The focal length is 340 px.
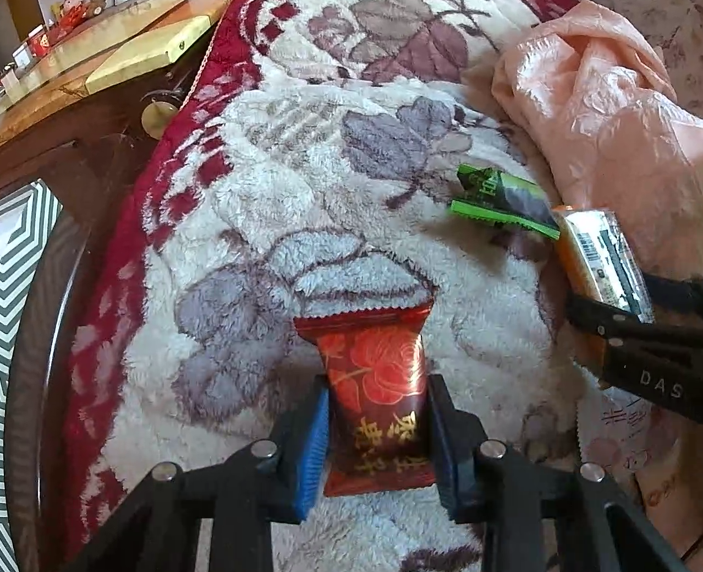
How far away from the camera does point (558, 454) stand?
0.130 m

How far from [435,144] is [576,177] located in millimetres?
110

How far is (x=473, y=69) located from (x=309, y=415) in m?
0.367

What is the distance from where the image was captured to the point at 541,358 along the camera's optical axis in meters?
0.154

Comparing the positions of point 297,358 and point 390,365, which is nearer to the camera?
point 390,365

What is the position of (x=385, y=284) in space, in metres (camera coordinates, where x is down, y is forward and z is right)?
(-0.001, 0.169, 0.017)

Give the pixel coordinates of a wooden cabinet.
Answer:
(78, 77)

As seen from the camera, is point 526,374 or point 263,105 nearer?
point 526,374

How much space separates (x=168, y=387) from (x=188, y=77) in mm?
487

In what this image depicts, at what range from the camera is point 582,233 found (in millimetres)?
165

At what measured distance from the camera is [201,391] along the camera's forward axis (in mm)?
133

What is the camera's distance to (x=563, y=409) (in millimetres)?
133

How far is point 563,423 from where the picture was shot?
0.435 feet

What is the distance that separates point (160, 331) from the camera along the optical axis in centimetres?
15.5

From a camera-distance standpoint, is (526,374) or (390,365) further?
(526,374)

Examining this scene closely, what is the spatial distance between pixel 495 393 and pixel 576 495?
3.23 inches

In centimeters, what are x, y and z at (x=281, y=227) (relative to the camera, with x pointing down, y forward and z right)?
(-3.3, 18.6, -4.0)

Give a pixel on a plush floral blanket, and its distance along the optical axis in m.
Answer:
[325,149], 0.217 m

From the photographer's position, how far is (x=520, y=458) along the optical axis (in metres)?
0.068
